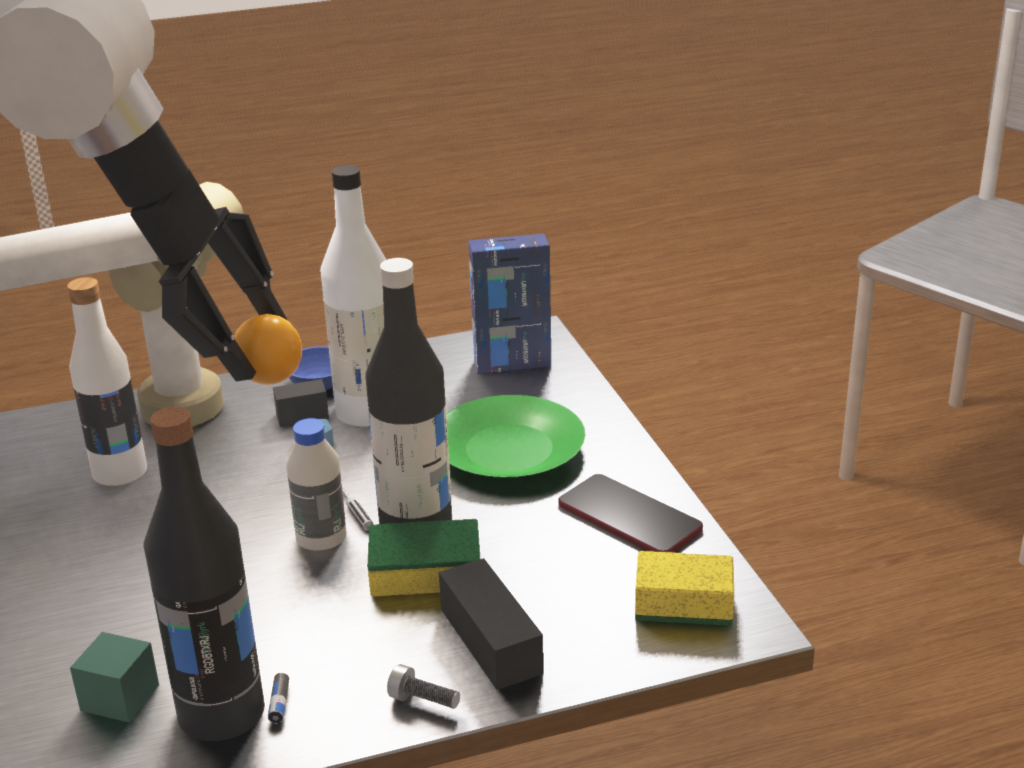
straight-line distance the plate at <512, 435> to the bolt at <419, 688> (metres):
0.44
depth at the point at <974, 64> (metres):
4.87
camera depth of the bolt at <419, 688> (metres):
1.23
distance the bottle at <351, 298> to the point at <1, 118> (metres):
3.54
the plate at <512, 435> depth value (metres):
1.61
